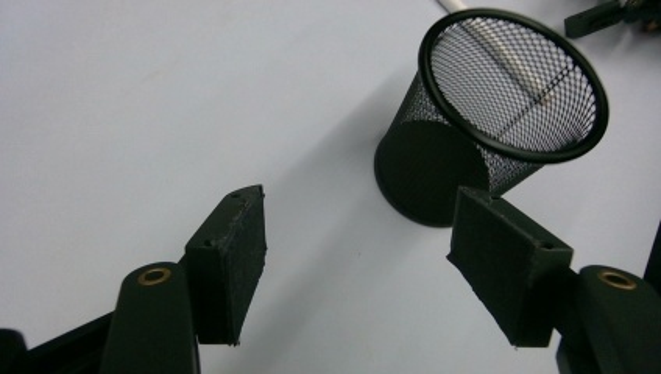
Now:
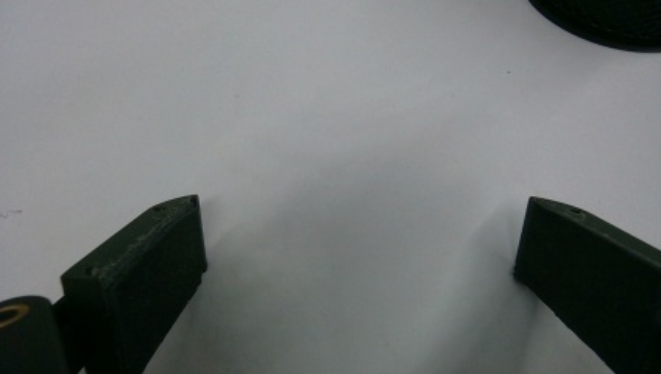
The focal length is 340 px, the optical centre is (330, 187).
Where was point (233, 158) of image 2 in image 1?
hidden
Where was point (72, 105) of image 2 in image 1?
[55, 312]
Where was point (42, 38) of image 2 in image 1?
[18, 249]
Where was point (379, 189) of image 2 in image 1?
[277, 354]
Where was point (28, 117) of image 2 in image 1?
[21, 328]
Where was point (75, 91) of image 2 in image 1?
[55, 298]
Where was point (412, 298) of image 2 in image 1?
out of view
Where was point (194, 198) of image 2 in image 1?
on the gripper
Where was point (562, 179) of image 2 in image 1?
[385, 332]
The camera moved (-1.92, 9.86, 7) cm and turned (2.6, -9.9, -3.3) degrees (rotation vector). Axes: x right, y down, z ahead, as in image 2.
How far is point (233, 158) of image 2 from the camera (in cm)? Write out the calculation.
Match in image 1: hidden, so can't triangulate
Estimated depth ≈ 11.8 cm
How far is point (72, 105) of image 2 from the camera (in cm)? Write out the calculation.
Match in image 1: (55, 312)
Lens distortion: small
Without the rotation = (55, 312) rotated by (-2.6, 9.9, 3.3) degrees = (132, 302)
Shift in y = 302 - 105 = 197 px
Pixels from centre = 302 - 187 = 115 px
Depth = (focal length * move down - pixels from centre * move ahead) / shift = (340 * 9.86 - 115 * 7) / 197 = (3352.4 - 805) / 197 = 2547.4 / 197 = 12.9 cm
